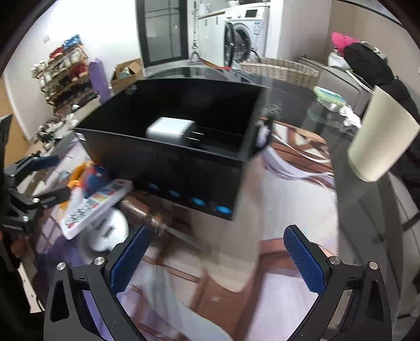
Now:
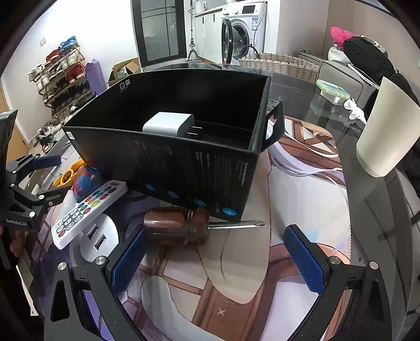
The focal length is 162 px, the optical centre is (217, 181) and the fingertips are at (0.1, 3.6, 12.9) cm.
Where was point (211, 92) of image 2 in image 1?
[211, 102]
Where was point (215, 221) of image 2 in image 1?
[211, 218]
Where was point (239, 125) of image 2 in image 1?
[236, 132]
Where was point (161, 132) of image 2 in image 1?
[163, 138]
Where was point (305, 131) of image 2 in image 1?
[299, 137]
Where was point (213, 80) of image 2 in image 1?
[212, 90]
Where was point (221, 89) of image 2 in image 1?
[220, 98]
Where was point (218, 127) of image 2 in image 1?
[216, 133]
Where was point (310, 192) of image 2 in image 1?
[300, 195]
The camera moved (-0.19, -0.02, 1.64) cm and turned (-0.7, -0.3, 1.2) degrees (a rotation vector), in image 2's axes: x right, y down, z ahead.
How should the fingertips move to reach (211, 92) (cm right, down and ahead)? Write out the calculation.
In image 1: (211, 102)
Lens distortion: too large to triangulate
Depth ≈ 15.6 cm
Right of the camera ≈ -0.6 cm
Down from the camera ≈ -9.7 cm
Offset = (right, down, depth) - fingertips = (-0.6, -9.7, 15.6) - (0.1, 3.6, 12.9) = (-0.7, -13.3, 2.7) cm
Between the fingers? no
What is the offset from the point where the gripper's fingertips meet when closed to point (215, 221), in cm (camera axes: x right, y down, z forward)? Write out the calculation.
In image 1: (211, 218)
Lens distortion: small
Corrected for the turn = (211, 218) rotated by (0.7, 0.3, -1.2) degrees = (213, 216)
Disparity in y = 216 - 221 = -5 px, too small to triangulate
Depth ≈ 12.3 cm
Right of the camera = (x - centre x) * depth / focal length = (215 - 217) * 12.3 / 162 = -0.2 cm
Down from the camera = (y - centre y) * depth / focal length = (221 - 181) * 12.3 / 162 = 3.0 cm
Offset = (right, down, depth) - fingertips = (-0.2, 3.0, 12.3) - (0.1, 3.6, 12.9) = (-0.3, -0.6, -0.6) cm
Between the fingers? yes
